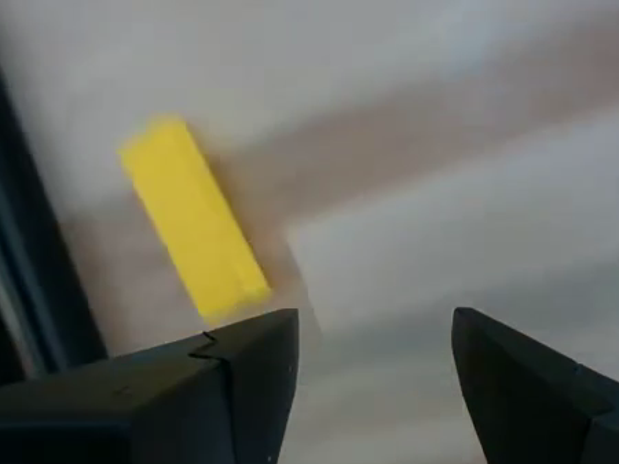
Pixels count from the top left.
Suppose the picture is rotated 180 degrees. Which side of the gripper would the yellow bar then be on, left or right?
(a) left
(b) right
b
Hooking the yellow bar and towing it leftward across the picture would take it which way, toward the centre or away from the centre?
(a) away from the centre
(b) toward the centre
a
